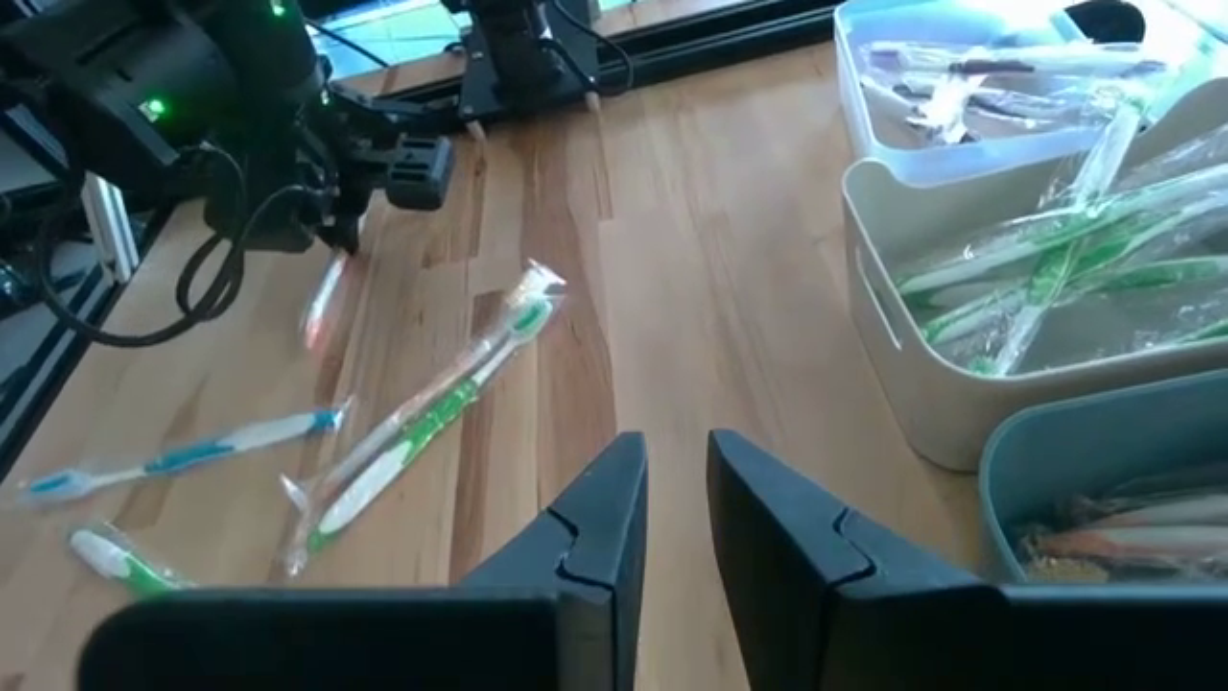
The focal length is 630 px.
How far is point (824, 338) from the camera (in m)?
0.336
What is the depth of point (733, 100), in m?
0.504
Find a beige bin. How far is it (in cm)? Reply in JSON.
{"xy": [952, 404], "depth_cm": 23.2}
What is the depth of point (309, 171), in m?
0.351
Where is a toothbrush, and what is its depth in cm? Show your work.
Position in the image: (386, 469)
Endpoints: (307, 549), (551, 302)
Span in the image = √((551 − 307)² + (549 − 302)²) = 347 px
Actual span ≈ 19.3 cm
Distance = focal length × actual span ÷ span in the image = 630 × 19.3 ÷ 347 = 35.0 cm
